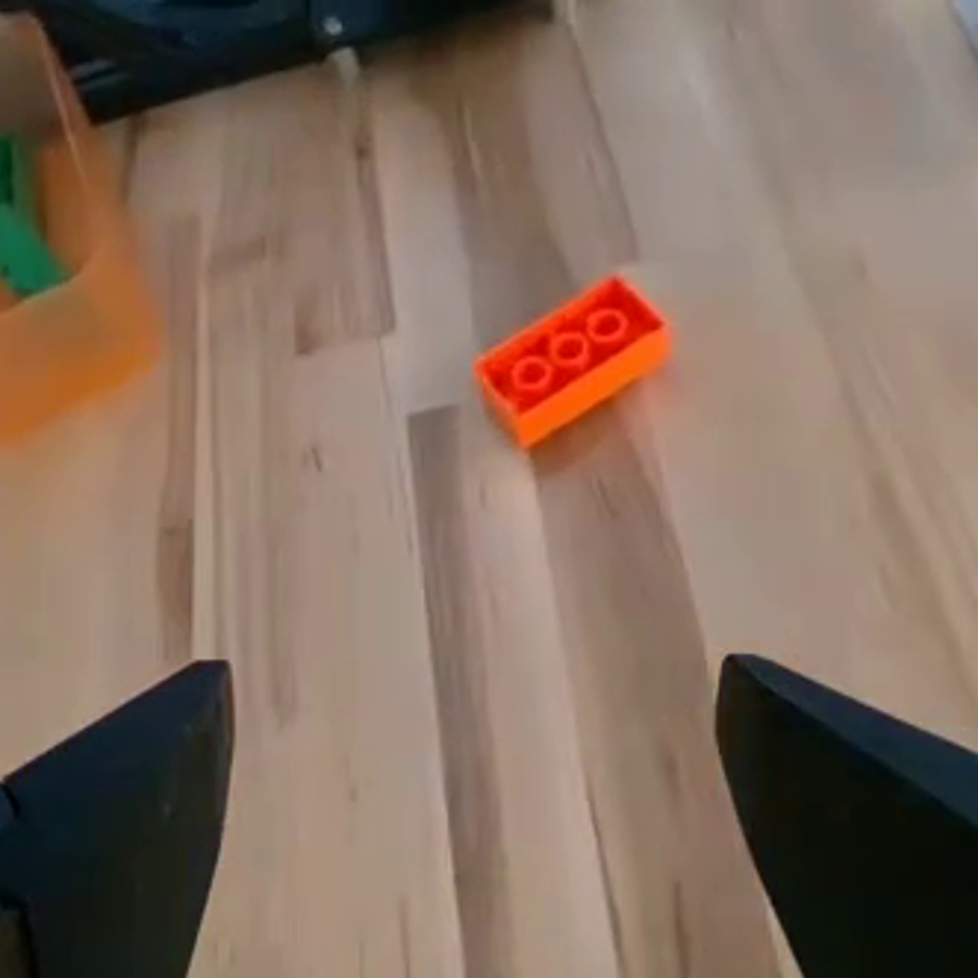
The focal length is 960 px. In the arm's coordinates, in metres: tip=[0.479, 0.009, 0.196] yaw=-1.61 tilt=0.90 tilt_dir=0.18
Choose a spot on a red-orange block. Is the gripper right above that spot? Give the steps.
Red-orange block: pixel (572, 352)
Spot straight below the gripper: (613, 919)
Offset right in the picture ~ 0.008 m, after correcting for the viewing angle (in raw pixels, the point is left of the landing spot)
Offset up in the picture ~ 0.186 m
Picture right, in the arm's axes = (cos(yaw), sin(yaw)) = (cos(-1.61), sin(-1.61)) = (-0.039, -0.999)
Picture up, in the arm's axes = (-sin(yaw), cos(yaw)) = (0.999, -0.039)
Move = offset right * picture right + offset up * picture up = 0.008 * (-0.039, -0.999) + 0.186 * (0.999, -0.039) = (0.186, -0.015) m
New position = tip + move = (0.479, 0.009) + (0.186, -0.015) = (0.665, -0.006) m
Distance to move = sqrt(0.186**2 + (-0.015)**2) = 0.187 m
Lined up (within 0.02 m)? 0.187 >= 0.02, so no
